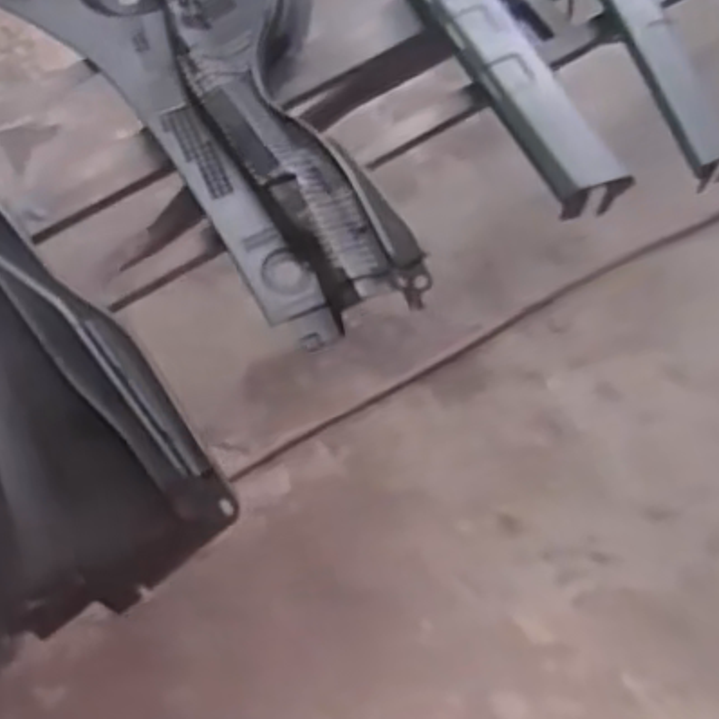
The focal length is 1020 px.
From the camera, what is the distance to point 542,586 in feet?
4.666

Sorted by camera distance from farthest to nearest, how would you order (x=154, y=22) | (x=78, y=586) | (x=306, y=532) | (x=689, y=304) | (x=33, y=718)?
(x=689, y=304) > (x=306, y=532) > (x=33, y=718) > (x=154, y=22) > (x=78, y=586)

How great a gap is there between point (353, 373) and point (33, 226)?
0.605 metres

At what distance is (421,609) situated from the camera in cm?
139.0

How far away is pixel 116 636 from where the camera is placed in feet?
4.326

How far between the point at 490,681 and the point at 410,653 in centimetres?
10.5

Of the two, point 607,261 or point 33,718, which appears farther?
point 607,261

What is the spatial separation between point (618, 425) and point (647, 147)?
38.7 centimetres

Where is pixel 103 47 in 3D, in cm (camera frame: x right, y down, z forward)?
(-27.1, -33.1, 104.0)

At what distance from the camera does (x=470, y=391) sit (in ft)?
4.888

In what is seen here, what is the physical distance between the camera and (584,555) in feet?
4.755

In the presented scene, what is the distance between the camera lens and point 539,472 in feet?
4.858

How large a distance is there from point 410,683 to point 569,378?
0.480 metres

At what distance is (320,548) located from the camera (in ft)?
4.604

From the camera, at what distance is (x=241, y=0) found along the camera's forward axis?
105.2cm

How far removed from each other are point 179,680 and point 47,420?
1.860 feet

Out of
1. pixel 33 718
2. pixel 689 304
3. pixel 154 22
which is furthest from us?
pixel 689 304

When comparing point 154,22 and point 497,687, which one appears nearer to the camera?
point 154,22

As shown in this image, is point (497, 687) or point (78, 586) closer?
point (78, 586)

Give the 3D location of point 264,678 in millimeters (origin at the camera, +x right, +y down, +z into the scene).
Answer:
(-127, 410, 1330)

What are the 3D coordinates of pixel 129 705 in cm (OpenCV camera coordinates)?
(-29.6, 44.2, 128.9)

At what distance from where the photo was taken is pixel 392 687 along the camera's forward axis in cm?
135.0

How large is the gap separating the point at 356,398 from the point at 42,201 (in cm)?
61.4
